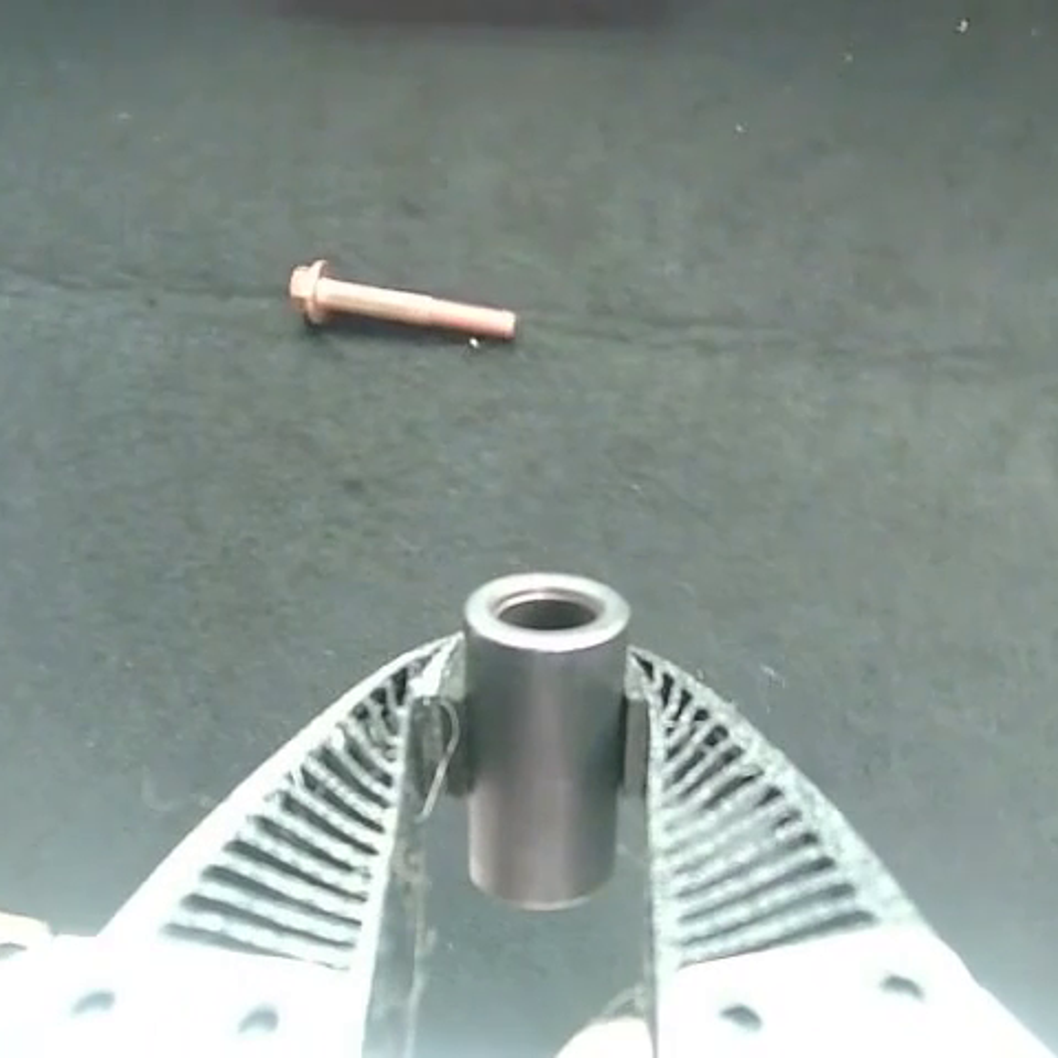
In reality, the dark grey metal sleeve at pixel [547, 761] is 2.0 cm wide.
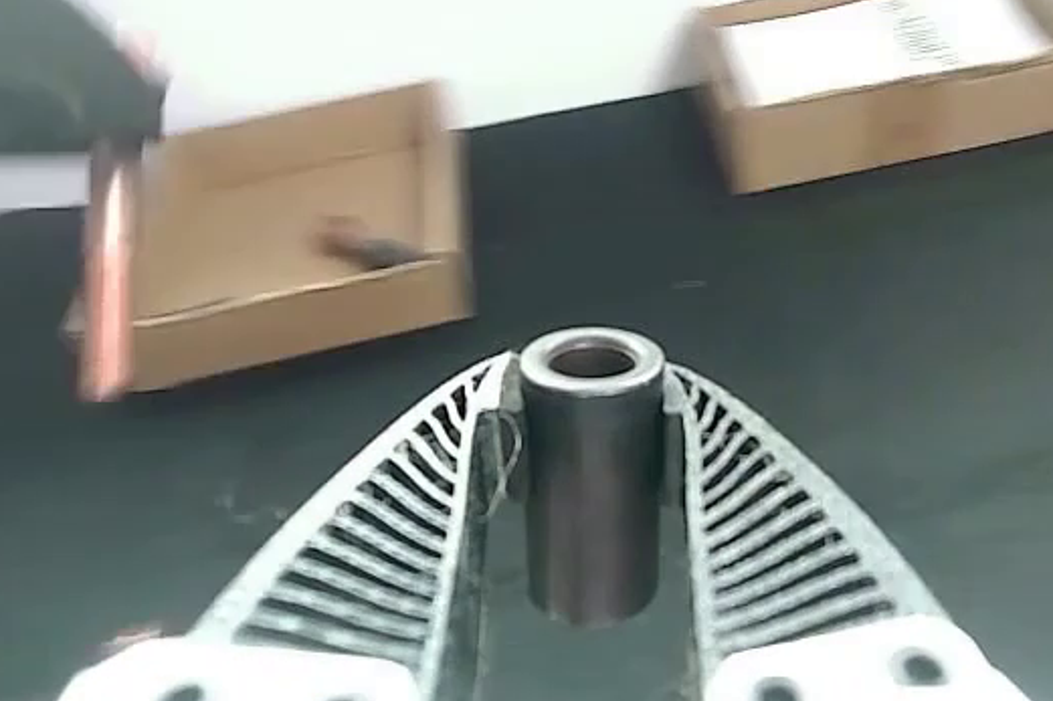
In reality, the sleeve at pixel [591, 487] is 1.9 cm wide.
